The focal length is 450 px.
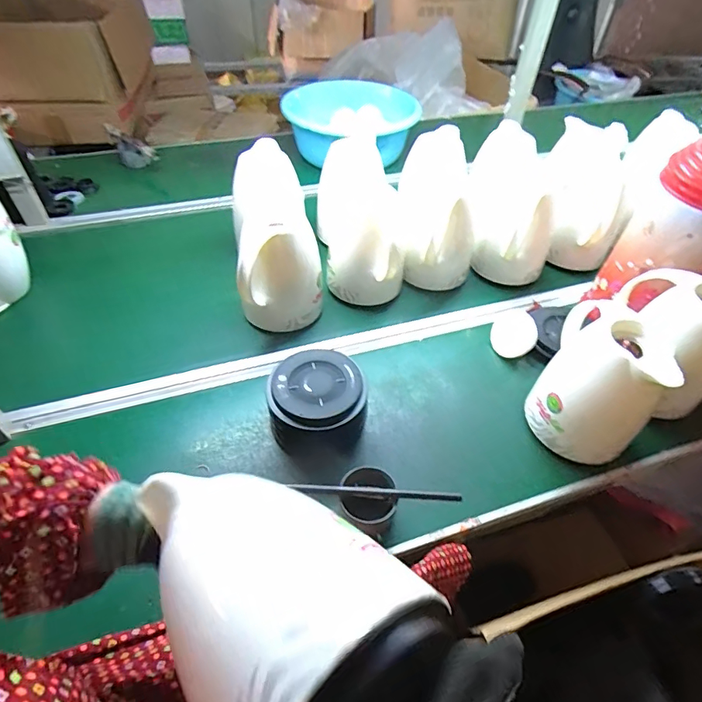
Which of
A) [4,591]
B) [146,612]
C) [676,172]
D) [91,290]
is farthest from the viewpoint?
[91,290]

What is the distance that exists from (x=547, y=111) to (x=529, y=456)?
1507 mm

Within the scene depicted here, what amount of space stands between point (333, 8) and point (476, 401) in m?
1.86

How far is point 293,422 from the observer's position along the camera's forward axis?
24.45 inches

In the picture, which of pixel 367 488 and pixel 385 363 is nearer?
pixel 367 488

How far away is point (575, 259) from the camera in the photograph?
95.8cm

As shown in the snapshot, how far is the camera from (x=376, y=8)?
82.93 inches

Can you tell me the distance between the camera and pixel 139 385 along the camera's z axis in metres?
0.72

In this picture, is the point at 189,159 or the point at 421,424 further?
the point at 189,159

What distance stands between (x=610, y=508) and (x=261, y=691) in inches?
42.32

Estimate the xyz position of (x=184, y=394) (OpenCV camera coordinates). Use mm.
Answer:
(-271, 70, 731)

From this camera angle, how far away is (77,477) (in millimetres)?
361

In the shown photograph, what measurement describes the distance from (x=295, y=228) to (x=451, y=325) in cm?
34.4

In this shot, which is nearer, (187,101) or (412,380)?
(412,380)

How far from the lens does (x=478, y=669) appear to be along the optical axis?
216mm

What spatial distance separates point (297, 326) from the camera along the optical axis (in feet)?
2.71

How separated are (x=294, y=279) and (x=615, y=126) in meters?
1.26

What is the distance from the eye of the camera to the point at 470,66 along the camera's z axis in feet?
7.41

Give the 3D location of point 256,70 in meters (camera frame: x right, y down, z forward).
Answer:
(-0.408, -1.217, 1.945)

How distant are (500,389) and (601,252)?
40.8 centimetres

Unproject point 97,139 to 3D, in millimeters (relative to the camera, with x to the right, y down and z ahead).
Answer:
(-676, -565, 1197)

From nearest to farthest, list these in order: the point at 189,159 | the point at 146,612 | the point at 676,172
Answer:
the point at 146,612, the point at 676,172, the point at 189,159

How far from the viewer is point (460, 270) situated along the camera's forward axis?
91.3cm
